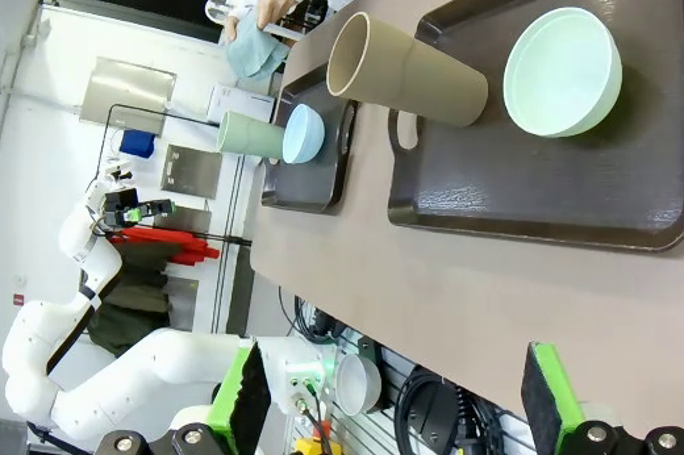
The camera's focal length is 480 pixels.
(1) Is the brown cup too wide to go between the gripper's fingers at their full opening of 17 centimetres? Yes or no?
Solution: No
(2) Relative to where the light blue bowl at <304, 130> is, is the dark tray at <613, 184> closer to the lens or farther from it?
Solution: closer
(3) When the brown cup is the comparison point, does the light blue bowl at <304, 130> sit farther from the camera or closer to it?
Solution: farther
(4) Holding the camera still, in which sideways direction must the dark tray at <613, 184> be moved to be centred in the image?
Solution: left
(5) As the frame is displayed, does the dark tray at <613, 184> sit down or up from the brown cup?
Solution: down
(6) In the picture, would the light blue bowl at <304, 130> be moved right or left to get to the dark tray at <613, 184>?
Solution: right
